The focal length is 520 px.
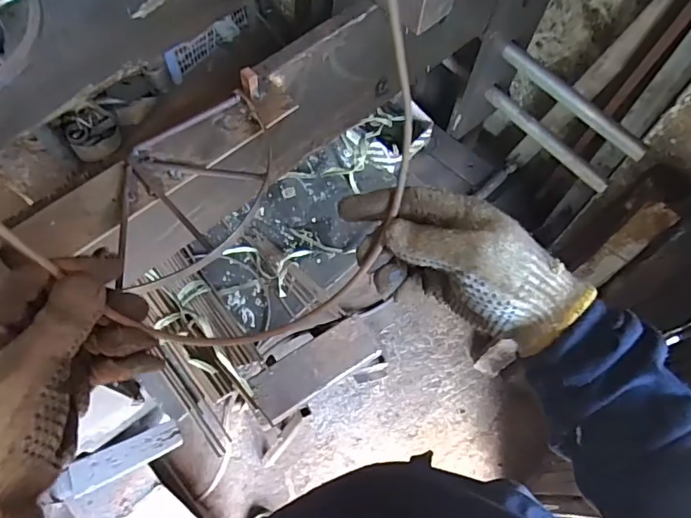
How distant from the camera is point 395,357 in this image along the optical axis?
4.320 feet

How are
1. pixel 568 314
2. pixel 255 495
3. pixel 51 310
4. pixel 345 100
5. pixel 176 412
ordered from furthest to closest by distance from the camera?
pixel 255 495, pixel 176 412, pixel 345 100, pixel 568 314, pixel 51 310

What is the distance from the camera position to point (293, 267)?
3.232 ft

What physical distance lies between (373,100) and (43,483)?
54.8 cm

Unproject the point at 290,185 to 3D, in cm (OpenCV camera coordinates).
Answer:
(-11.4, -15.3, 107.5)

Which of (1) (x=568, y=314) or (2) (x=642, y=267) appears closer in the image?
(1) (x=568, y=314)

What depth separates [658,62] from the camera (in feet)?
2.828

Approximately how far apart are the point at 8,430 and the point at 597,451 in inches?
12.88

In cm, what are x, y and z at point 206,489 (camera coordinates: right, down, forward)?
(-31.8, 52.7, 118.1)

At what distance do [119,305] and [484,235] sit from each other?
8.82 inches

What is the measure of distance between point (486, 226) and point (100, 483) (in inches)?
36.99

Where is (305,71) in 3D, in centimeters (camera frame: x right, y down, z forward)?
(-3.9, -18.6, 51.0)

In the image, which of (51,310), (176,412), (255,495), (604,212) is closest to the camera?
(51,310)

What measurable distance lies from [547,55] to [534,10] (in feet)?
1.386

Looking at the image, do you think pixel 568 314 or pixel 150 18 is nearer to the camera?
pixel 568 314

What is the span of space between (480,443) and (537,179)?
67.2 centimetres

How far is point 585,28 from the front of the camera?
1.025 meters

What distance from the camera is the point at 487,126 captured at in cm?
140.3

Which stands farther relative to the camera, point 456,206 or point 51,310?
point 456,206

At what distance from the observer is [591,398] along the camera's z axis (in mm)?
313

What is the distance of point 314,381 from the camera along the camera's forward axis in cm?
101.6

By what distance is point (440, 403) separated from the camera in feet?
4.182

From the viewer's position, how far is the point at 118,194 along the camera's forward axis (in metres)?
0.410
